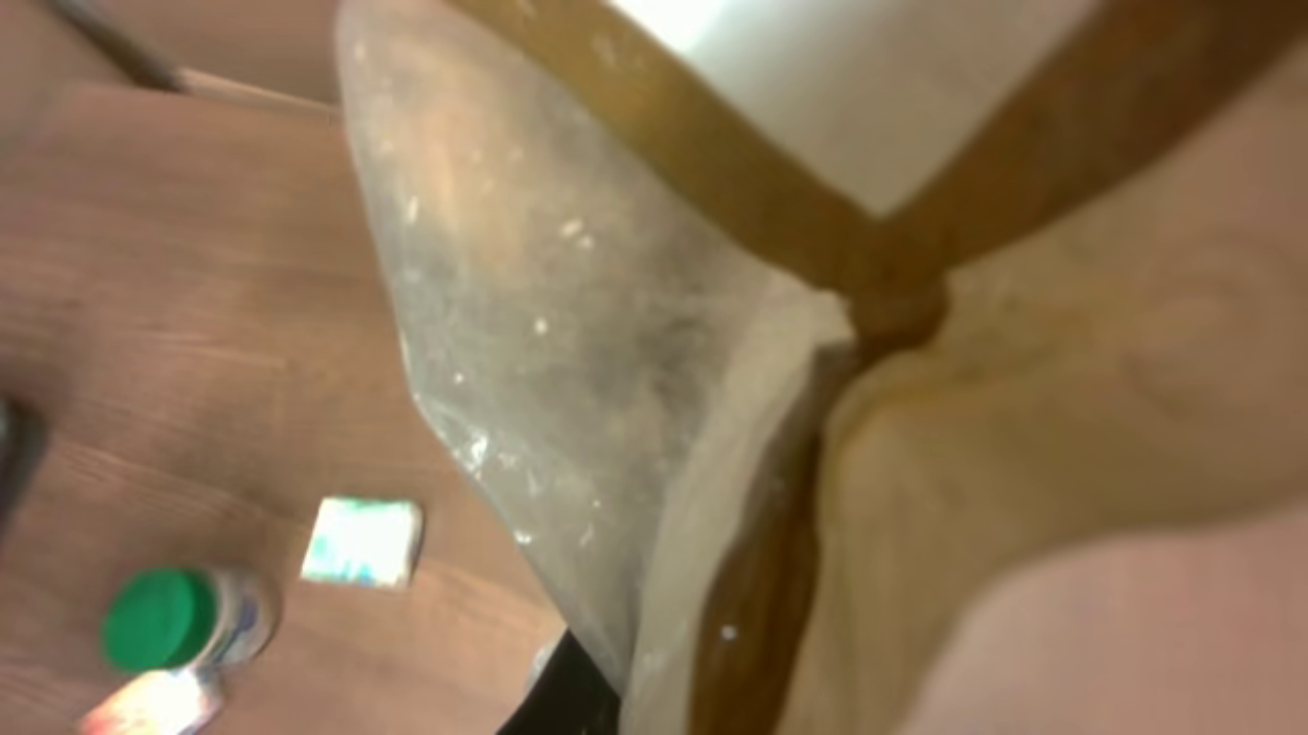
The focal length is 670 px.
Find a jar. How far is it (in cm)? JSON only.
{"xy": [193, 615], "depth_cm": 42.5}
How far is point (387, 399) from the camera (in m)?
0.550
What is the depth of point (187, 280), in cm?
63.9
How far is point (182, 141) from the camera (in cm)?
71.3
